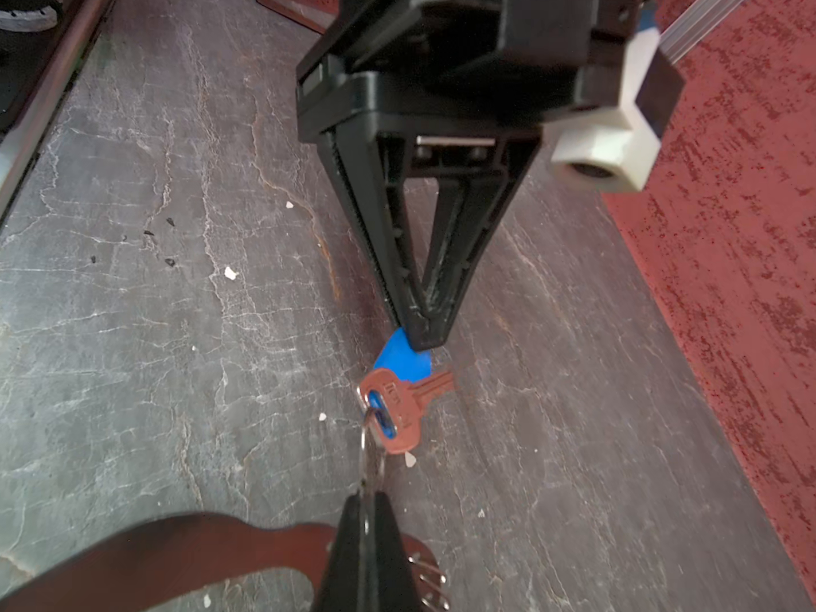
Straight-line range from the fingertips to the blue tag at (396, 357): 0.066 m.
